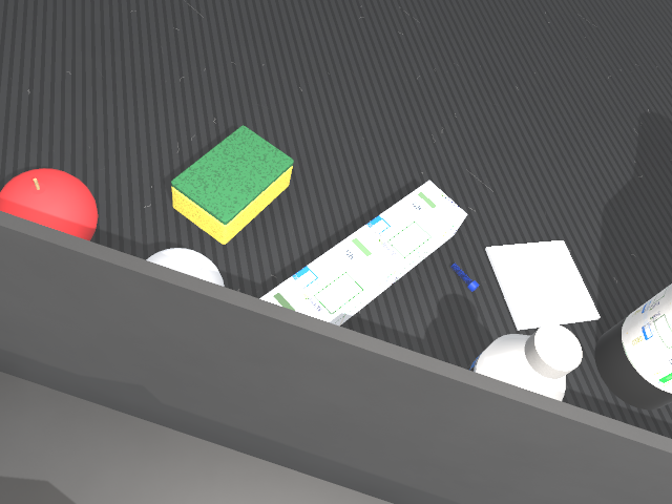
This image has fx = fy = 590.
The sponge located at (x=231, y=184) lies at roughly 49.9 centimetres from the camera.
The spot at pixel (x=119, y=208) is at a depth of 50.8 centimetres.
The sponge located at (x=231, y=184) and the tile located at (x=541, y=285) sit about 29.5 centimetres from each other.
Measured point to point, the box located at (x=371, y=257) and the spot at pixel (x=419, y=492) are 18.6 centimetres apart.
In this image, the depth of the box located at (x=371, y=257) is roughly 48.8 centimetres.
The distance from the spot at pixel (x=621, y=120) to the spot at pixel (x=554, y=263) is 25.7 centimetres.
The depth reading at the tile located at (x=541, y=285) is 54.8 centimetres.
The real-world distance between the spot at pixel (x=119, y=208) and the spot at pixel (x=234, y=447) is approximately 23.0 centimetres.
